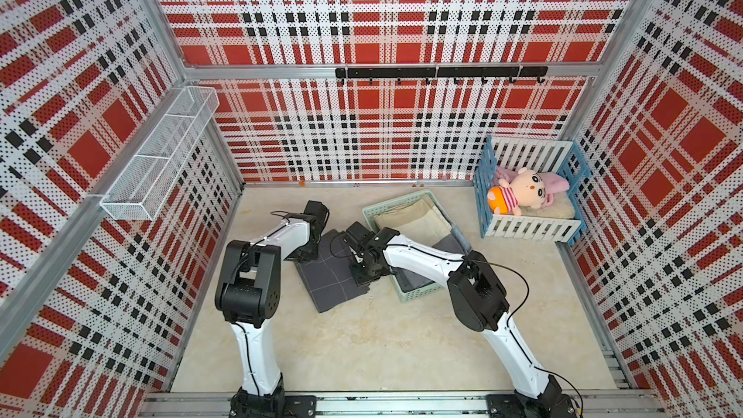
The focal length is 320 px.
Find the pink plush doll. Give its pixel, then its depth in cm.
(515, 190), 98.6 cm
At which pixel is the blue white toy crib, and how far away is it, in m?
(566, 156), 1.114 m
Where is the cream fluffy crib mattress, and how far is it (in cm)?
(561, 206), 104.9 cm
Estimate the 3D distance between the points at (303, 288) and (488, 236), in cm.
62.1
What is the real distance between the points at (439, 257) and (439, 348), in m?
0.36
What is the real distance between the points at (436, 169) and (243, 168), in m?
0.76
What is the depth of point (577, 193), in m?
1.05
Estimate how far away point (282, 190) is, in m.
1.25
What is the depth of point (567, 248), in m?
1.10
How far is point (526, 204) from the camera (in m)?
1.00
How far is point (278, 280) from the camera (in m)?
0.57
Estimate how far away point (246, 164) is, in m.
1.22
